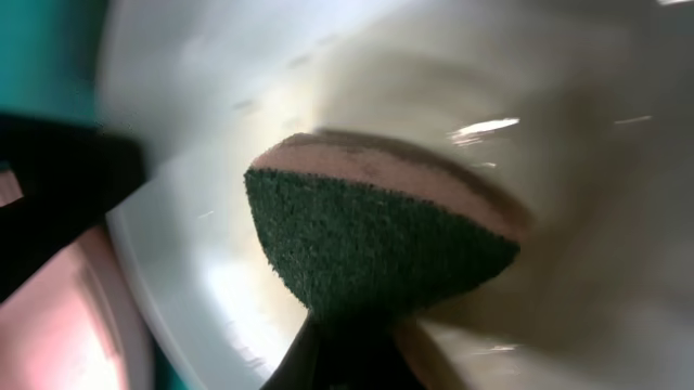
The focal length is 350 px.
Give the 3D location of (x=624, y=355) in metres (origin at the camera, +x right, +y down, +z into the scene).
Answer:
(0.063, 0.037, 0.079)

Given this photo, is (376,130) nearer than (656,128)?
No

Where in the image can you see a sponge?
[380, 244]

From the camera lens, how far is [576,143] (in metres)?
0.072

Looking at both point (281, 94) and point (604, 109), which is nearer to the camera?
point (604, 109)

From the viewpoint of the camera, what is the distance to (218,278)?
0.442ft

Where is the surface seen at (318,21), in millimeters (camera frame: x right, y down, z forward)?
(-7, -44, 90)

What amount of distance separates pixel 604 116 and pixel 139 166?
12.6 centimetres

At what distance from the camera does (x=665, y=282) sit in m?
0.072

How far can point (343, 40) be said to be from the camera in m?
0.088

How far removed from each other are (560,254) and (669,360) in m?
0.030

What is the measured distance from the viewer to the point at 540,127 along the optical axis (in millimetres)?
75

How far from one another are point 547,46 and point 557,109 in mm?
13

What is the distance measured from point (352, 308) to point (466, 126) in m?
0.049

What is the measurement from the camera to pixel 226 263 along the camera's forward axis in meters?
0.131

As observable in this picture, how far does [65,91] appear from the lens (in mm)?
157

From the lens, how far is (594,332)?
0.264ft

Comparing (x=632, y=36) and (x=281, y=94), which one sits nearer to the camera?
(x=632, y=36)
